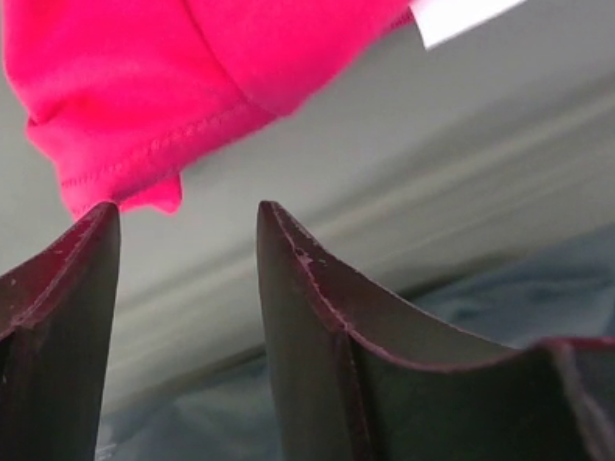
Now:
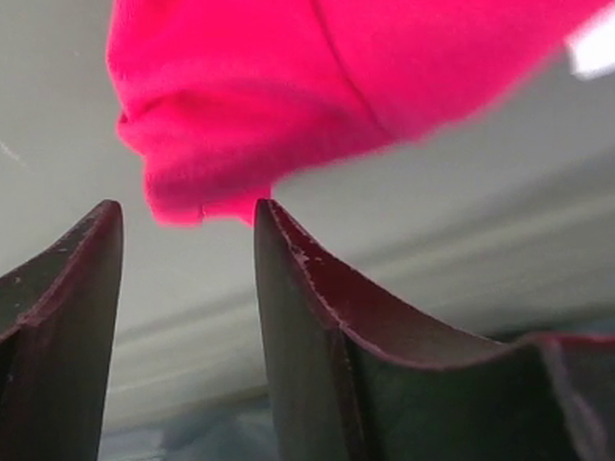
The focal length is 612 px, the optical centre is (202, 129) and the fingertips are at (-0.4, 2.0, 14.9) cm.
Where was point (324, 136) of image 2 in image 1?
[212, 121]
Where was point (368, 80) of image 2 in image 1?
[238, 64]
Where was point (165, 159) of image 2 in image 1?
[77, 159]
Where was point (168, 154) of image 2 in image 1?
[79, 155]
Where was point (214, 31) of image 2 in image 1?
[100, 34]
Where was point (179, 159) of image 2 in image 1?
[89, 158]
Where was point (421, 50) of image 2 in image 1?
[280, 32]
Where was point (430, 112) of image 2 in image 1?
[297, 89]
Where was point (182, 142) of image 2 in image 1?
[89, 141]
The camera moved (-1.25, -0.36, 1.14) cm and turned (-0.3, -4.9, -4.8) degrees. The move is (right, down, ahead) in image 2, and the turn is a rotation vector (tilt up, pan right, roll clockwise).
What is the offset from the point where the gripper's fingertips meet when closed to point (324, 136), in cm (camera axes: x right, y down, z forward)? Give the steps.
Match in image 1: (212, 121)
Lens distortion: small
Without the rotation = (212, 121) rotated by (0.3, 4.9, 4.8) degrees = (265, 121)
Parallax in x = 265 − 324 = -59 px
Pixels from centre = 265 − 202 = 63 px
Depth = (focal length × move right − pixels from centre × move ahead) ÷ parallax = (612 × (-1.25) − 63 × 1.14) ÷ (-59) = (-765 − 71.82) ÷ (-59) = -836.82 ÷ (-59) = 14.2 cm
Right of the camera = (x − centre x) × depth ÷ focal length = (324 − 202) × 14.2 ÷ 612 = 2.8 cm
Down from the camera = (y − centre y) × depth ÷ focal length = (136 − 129) × 14.2 ÷ 612 = 0.2 cm
Offset = (right, down, depth) − fingertips = (2.8, 0.2, 14.2) − (-0.4, 2.0, 14.9) = (3.2, -1.8, -0.7) cm
Between the fingers? maybe
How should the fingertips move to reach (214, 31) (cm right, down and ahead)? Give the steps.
Match in image 1: (100, 34)
Lens distortion: small
Without the rotation = (100, 34) rotated by (0.3, 4.9, 4.8) degrees = (161, 26)
Parallax in x = 161 − 214 = -53 px
Pixels from centre = 161 − 202 = -41 px
Depth = (focal length × move right − pixels from centre × move ahead) ÷ parallax = (612 × (-1.25) − (-41) × 1.14) ÷ (-53) = (-765 − (-46.74)) ÷ (-53) = -718.26 ÷ (-53) = 13.6 cm
Right of the camera = (x − centre x) × depth ÷ focal length = (214 − 202) × 13.6 ÷ 612 = 0.3 cm
Down from the camera = (y − centre y) × depth ÷ focal length = (31 − 129) × 13.6 ÷ 612 = -2.2 cm
Offset = (right, down, depth) − fingertips = (0.3, -2.2, 13.6) − (-0.4, 2.0, 14.9) = (0.7, -4.2, -1.3) cm
Between the fingers? no
